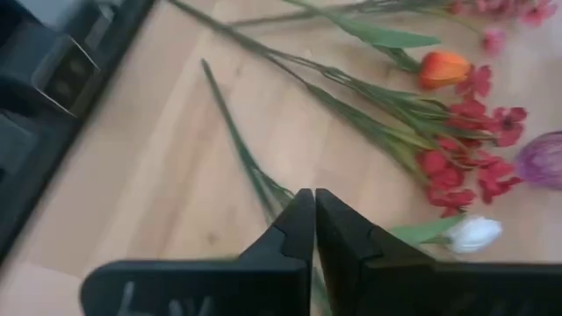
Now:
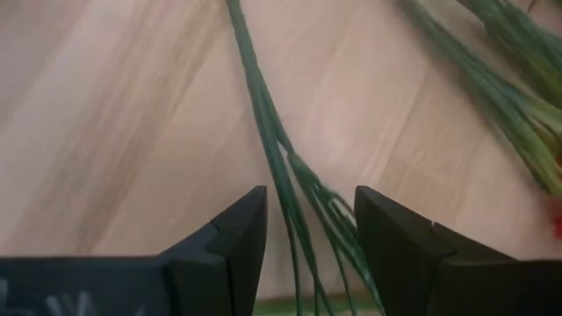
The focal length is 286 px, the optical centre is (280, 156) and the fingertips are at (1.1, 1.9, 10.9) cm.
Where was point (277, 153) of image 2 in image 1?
[254, 172]
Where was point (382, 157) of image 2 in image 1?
[312, 168]
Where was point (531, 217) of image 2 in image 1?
[410, 191]
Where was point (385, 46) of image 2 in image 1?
[305, 111]
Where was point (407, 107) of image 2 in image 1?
[322, 139]
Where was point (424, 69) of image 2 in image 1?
[329, 119]
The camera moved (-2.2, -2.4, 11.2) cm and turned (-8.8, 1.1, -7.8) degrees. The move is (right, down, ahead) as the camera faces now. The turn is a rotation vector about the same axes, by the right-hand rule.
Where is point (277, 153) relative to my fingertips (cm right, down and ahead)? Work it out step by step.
Same point in image 1: (254, 172)
Lens distortion: small
Corrected for the turn = (254, 172) rotated by (8.8, -1.1, 7.8) degrees = (249, 124)
Parallax in y = 124 − 153 = -29 px
Pixels from centre = 124 − 156 = -32 px
Depth = (focal length × move down − pixels from centre × move ahead) ÷ parallax = (286 × (-2.4) − (-32) × 11.2) ÷ (-29) = (-686.4 − (-358.4)) ÷ (-29) = -328 ÷ (-29) = 11.3 cm
Right of the camera = (x − centre x) × depth ÷ focal length = (277 − 280) × 11.3 ÷ 286 = -0.1 cm
Down from the camera = (y − centre y) × depth ÷ focal length = (153 − 156) × 11.3 ÷ 286 = -0.1 cm
Offset = (right, down, depth) − fingertips = (-0.1, -0.1, 11.3) − (1.1, 1.9, 10.9) = (-1.2, -2.0, 0.4) cm
Would the fingertips close on that exact spot? maybe
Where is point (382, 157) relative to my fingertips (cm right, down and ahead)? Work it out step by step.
Same point in image 1: (312, 168)
Lens distortion: small
Corrected for the turn = (312, 168) rotated by (8.8, -1.1, 7.8) degrees = (308, 128)
Parallax in x = 308 − 382 = -74 px
Pixels from centre = 308 − 280 = 28 px
Depth = (focal length × move right − pixels from centre × move ahead) ÷ parallax = (286 × (-2.2) − 28 × 11.2) ÷ (-74) = (-629.2 − 313.6) ÷ (-74) = -942.8 ÷ (-74) = 12.7 cm
Right of the camera = (x − centre x) × depth ÷ focal length = (382 − 280) × 12.7 ÷ 286 = 4.5 cm
Down from the camera = (y − centre y) × depth ÷ focal length = (157 − 156) × 12.7 ÷ 286 = 0.0 cm
Offset = (right, down, depth) − fingertips = (4.5, 0.0, 12.7) − (1.1, 1.9, 10.9) = (3.4, -1.9, 1.8) cm
Would the fingertips close on that exact spot? no
